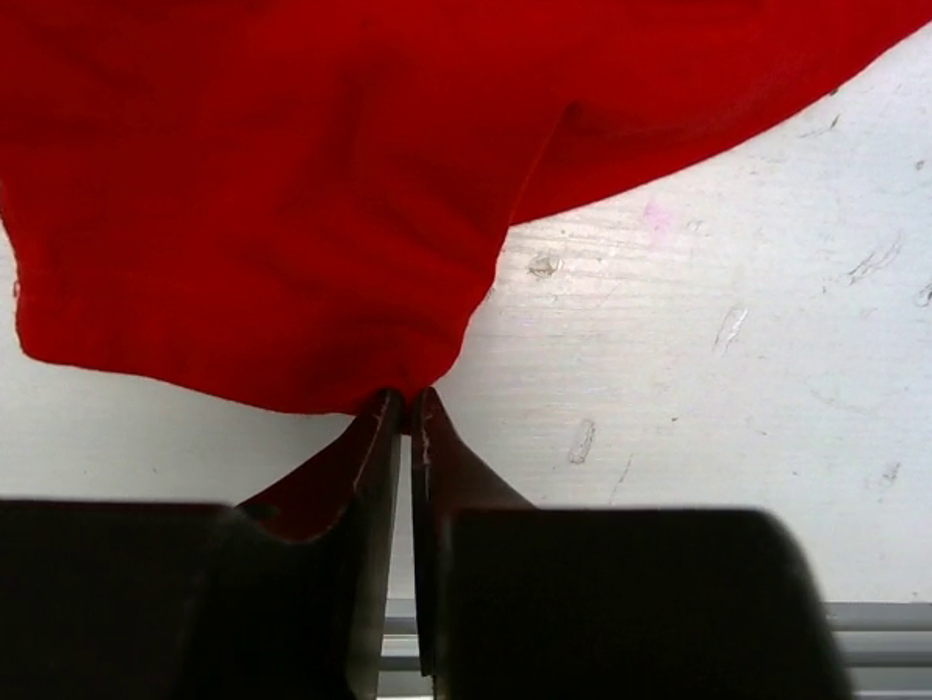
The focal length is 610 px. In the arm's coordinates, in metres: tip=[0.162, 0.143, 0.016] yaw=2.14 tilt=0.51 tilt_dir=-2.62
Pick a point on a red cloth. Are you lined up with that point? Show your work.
Red cloth: pixel (265, 158)
Where the gripper would land: (408, 390)
Error right in the image ~ -0.030 m
Error up in the image ~ 0.057 m
Image right, in the arm's axes = (cos(yaw), sin(yaw)) = (cos(2.14), sin(2.14)) = (-0.539, 0.842)
Image up, in the arm's axes = (-sin(yaw), cos(yaw)) = (-0.842, -0.539)
Move = error right * image right + error up * image up = -0.030 * (-0.539, 0.842) + 0.057 * (-0.842, -0.539) = (-0.032, -0.056) m
Goal = tip + move = (0.162, 0.143) + (-0.032, -0.056) = (0.130, 0.087) m
Distance to move = sqrt((-0.032)**2 + (-0.056)**2) = 0.064 m
Lined up (within 0.02 m)? 0.064 >= 0.02, so no
